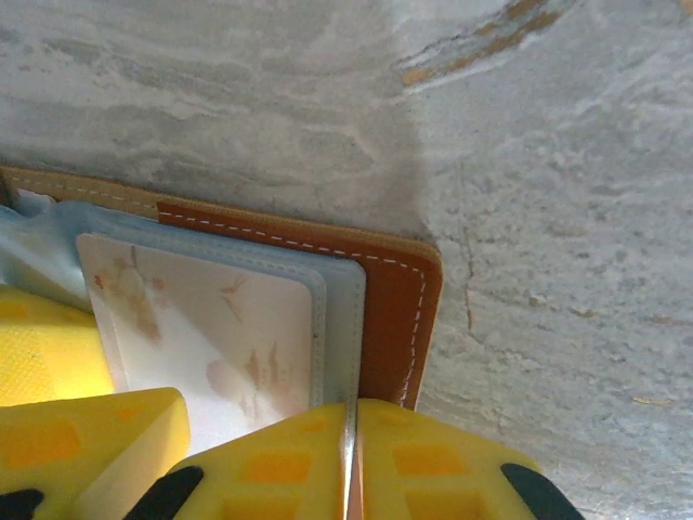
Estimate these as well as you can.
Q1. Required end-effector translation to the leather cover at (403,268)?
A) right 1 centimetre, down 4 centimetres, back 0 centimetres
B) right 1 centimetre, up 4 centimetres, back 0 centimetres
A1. B

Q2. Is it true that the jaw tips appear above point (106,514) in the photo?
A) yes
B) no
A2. A

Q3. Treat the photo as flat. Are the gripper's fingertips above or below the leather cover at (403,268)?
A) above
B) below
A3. B

